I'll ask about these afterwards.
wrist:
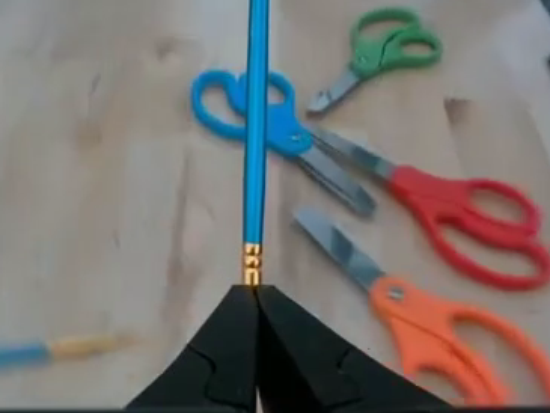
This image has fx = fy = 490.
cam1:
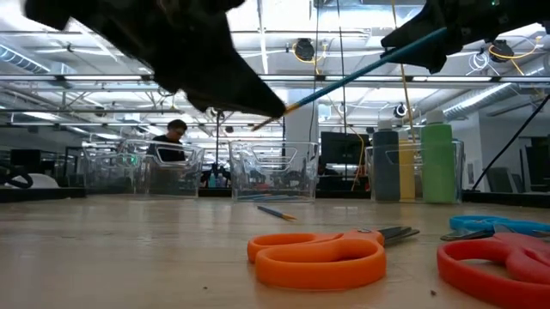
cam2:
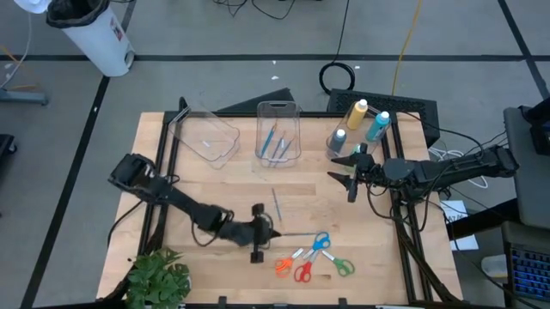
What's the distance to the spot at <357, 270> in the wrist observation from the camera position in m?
0.215 m
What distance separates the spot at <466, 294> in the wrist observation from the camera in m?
0.222 m
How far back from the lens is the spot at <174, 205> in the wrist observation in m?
0.230 m
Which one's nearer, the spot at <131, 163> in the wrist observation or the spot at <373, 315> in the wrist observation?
the spot at <373, 315> in the wrist observation
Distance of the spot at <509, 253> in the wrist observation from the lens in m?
0.239 m
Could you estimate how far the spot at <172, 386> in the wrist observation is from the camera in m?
0.062 m
